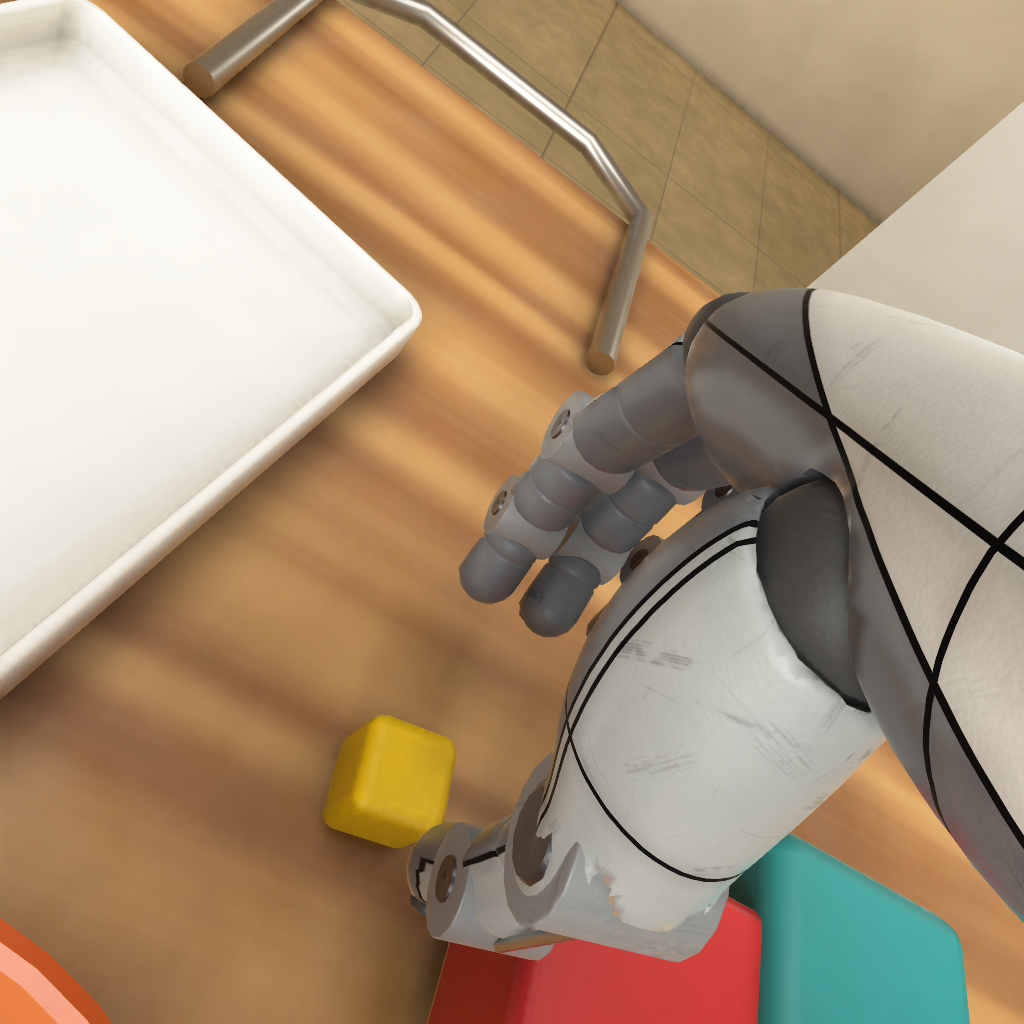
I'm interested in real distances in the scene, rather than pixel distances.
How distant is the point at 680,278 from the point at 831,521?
0.373 m

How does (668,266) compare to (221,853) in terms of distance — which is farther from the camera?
(668,266)

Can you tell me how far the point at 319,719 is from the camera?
8.58 inches

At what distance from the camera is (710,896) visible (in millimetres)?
101

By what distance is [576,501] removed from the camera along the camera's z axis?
0.186 meters

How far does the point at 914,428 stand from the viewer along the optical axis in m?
0.078

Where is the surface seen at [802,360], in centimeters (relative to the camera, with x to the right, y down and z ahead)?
(3.4, -1.8, 10.0)

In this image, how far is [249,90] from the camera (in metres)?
0.323

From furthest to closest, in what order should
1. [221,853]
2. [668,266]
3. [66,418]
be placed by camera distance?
[668,266] → [66,418] → [221,853]

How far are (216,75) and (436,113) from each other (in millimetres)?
112

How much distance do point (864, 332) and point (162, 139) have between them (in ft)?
0.857

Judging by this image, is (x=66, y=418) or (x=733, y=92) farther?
(x=733, y=92)

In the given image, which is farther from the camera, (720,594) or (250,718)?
(250,718)

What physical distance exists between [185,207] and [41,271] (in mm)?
56

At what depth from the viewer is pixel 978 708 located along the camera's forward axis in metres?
0.061

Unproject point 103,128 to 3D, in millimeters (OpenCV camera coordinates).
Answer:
(-130, -122, 269)

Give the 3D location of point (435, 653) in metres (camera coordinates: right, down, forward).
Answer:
(-0.022, 0.041, 0.246)

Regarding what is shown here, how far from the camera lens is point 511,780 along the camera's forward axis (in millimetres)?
239

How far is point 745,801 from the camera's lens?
0.089 m

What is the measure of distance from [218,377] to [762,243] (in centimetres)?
242.8

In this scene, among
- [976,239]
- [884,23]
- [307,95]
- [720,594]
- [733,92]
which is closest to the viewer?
[720,594]

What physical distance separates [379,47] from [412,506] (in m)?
0.242

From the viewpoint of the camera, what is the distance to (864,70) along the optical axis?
268.9cm
